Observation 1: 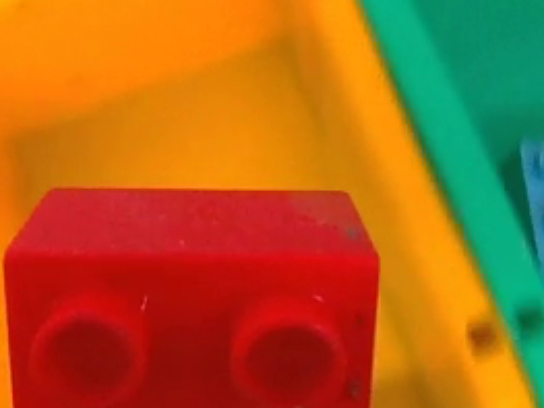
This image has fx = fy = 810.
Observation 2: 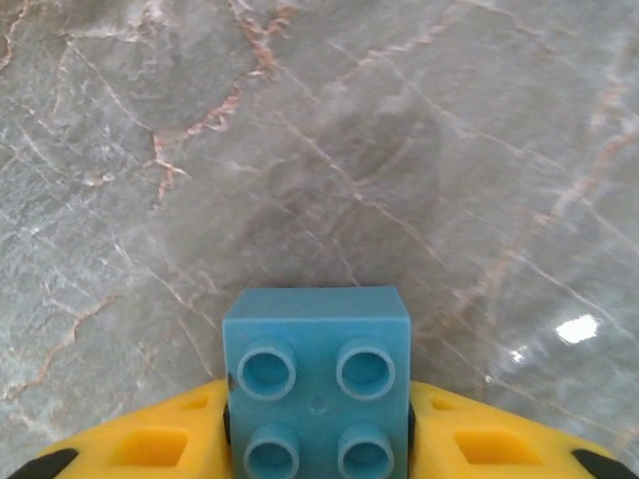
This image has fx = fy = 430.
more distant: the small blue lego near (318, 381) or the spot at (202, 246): The spot at (202, 246)
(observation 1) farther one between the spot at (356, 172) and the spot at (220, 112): The spot at (220, 112)
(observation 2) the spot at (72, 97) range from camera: 3.7 inches
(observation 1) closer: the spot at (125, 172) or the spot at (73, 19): The spot at (73, 19)
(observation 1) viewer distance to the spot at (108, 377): 2.5 inches
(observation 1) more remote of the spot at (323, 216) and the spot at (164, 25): The spot at (164, 25)
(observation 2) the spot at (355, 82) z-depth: 3.4 inches
